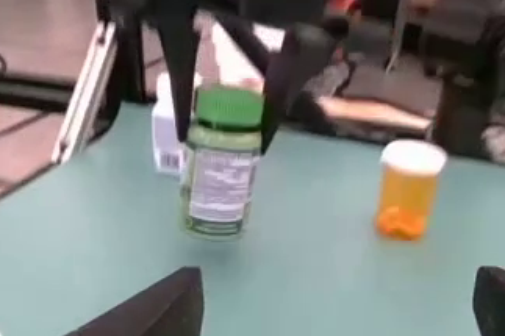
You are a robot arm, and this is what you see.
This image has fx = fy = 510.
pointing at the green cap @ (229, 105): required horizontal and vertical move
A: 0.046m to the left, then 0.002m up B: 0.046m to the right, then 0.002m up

A

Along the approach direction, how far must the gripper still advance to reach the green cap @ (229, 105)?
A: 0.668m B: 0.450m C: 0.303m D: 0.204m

D

